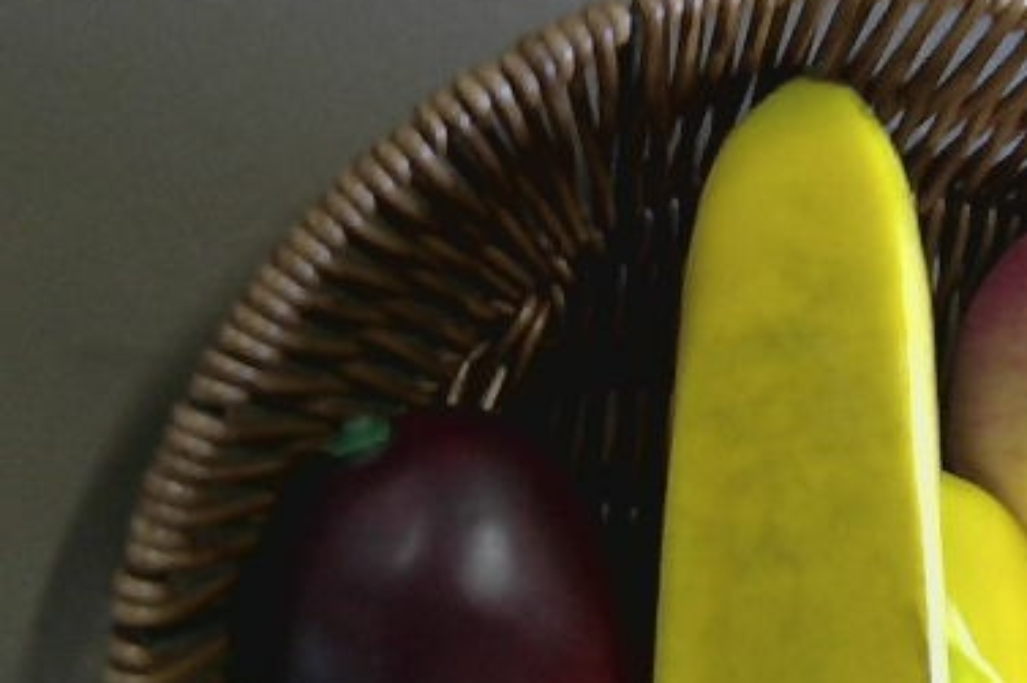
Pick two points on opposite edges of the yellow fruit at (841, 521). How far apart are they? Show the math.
Physical size ≈ 3.6 cm
Edge pixels: (667, 526), (939, 519)
Size in pixels = sqrt((939 - 667)^2 + (526 - 519)^2) = 272 px
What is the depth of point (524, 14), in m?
0.220
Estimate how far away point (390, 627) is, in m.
0.173
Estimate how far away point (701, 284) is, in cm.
18.4
